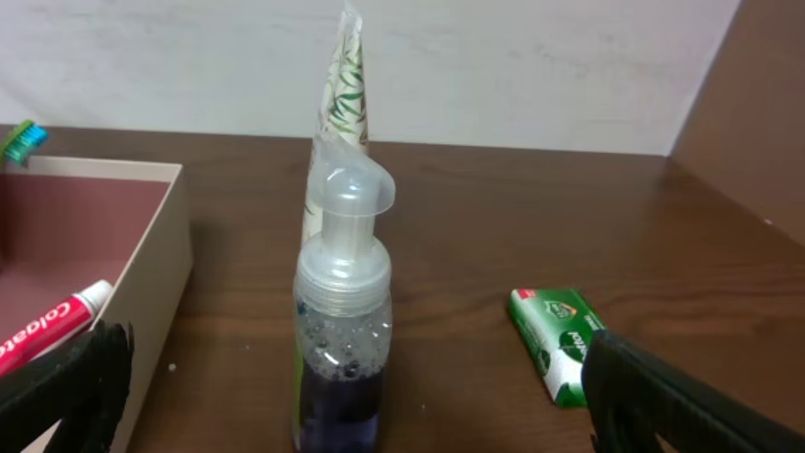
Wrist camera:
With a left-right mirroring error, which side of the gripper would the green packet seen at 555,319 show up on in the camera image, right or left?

left

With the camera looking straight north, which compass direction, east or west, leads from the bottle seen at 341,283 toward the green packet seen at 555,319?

east

